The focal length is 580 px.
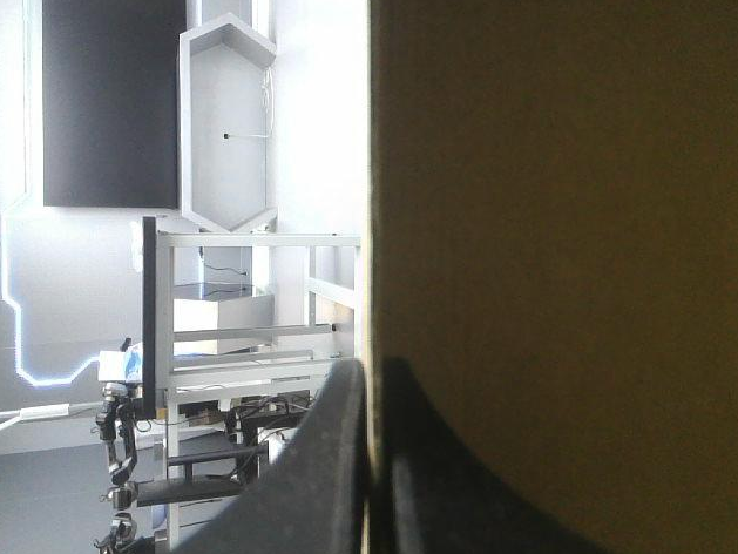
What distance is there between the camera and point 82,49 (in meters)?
4.22

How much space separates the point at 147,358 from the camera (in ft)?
6.96

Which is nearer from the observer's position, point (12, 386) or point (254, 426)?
point (254, 426)

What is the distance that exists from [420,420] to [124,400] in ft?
8.18

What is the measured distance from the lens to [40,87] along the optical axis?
4.18 metres

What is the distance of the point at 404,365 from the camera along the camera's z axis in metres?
0.11

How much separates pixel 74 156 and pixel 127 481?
283.2 centimetres

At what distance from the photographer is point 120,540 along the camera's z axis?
260.0cm

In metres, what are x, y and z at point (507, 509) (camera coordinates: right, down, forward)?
(0.016, 0.026, 0.068)

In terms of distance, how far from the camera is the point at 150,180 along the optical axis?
4.45 meters

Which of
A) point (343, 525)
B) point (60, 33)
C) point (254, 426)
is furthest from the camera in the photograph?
point (60, 33)

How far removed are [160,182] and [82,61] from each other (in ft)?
3.33

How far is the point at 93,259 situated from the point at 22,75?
4.582ft

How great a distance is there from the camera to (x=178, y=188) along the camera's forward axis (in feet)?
14.78

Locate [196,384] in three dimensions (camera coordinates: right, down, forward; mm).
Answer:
(-720, 447, 2455)

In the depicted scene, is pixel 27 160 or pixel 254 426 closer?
pixel 254 426

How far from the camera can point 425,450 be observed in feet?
0.27

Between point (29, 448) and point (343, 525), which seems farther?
point (29, 448)

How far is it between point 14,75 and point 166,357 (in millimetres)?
3116

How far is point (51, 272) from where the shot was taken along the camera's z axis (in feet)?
14.02

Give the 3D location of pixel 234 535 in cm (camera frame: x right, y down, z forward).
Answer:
(-1.4, 2.8, 6.4)

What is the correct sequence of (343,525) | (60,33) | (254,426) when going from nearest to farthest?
(343,525) → (254,426) → (60,33)
